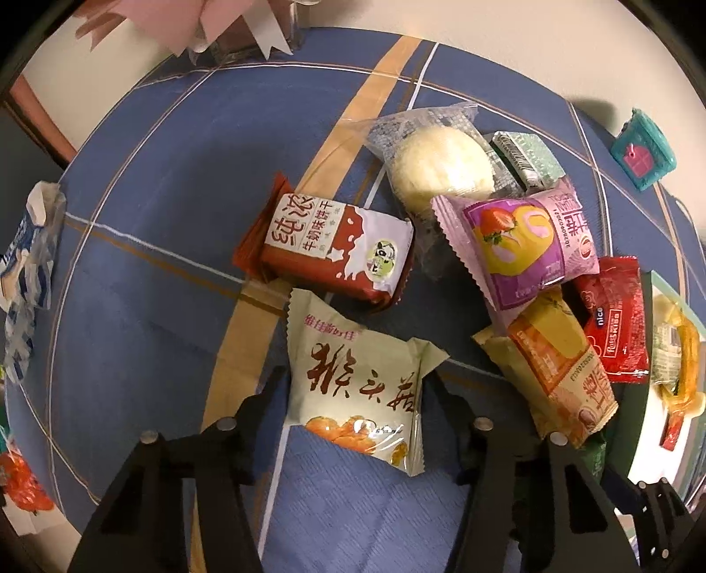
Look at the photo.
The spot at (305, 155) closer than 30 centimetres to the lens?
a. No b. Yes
b.
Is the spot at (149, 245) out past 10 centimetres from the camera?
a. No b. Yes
b.
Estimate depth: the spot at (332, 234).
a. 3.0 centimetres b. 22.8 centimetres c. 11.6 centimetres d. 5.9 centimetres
c.
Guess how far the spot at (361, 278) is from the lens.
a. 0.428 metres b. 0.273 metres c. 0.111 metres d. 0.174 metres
c.
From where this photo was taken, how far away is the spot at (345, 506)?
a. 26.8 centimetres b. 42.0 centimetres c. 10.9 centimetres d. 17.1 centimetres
c.
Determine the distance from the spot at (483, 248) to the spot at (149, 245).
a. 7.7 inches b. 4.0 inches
a.
